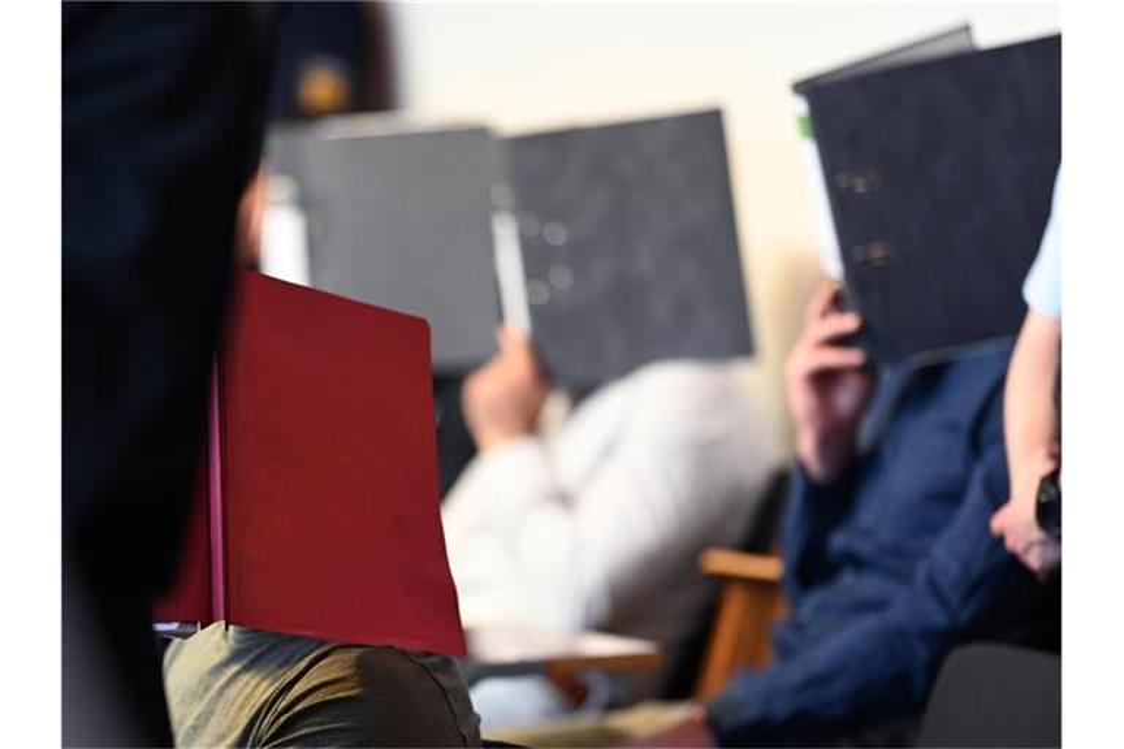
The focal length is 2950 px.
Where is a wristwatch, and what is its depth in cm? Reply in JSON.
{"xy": [1050, 505], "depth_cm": 266.2}
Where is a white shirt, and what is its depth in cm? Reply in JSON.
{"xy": [612, 508], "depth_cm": 417.8}
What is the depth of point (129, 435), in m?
2.02
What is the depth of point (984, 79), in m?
2.78
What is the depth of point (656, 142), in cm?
391.7
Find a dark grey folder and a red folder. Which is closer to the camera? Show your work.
Dark grey folder: pixel (940, 192), depth: about 288.1 cm
Red folder: pixel (321, 479), depth: about 236.6 cm
Depths: 236.6 < 288.1
Closer: red folder
